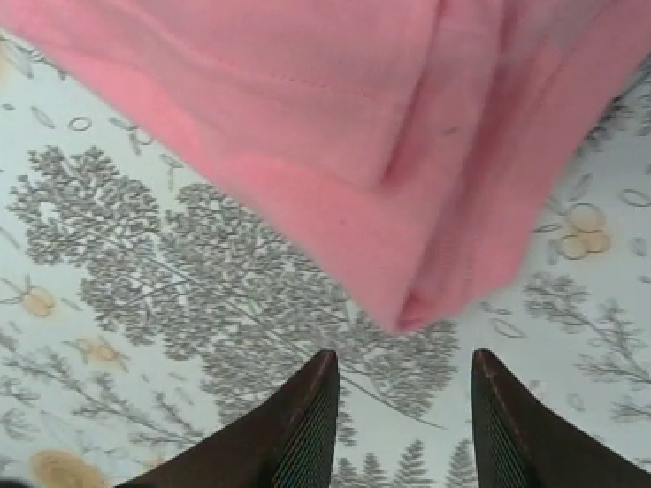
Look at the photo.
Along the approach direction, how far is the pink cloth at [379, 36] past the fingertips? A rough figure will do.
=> About 6 cm.
